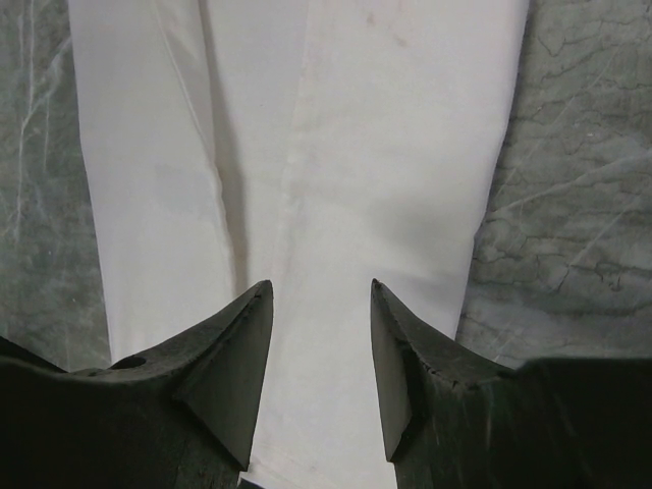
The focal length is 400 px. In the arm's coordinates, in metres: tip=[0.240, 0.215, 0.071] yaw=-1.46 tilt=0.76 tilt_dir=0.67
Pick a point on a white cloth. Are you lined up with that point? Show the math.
White cloth: pixel (349, 119)
Going straight down, the gripper lands at: (377, 254)
Error right in the image ~ -0.015 m
Error up in the image ~ 0.065 m
Image right, in the arm's axes = (cos(yaw), sin(yaw)) = (cos(-1.46), sin(-1.46)) = (0.111, -0.994)
Image up, in the arm's axes = (-sin(yaw), cos(yaw)) = (0.994, 0.111)
Move = error right * image right + error up * image up = -0.015 * (0.111, -0.994) + 0.065 * (0.994, 0.111) = (0.063, 0.022) m
Goal = tip + move = (0.240, 0.215) + (0.063, 0.022) = (0.303, 0.237) m
Distance to move = sqrt(0.063**2 + 0.022**2) = 0.067 m
Lined up (within 0.02 m)? 0.067 >= 0.02, so no
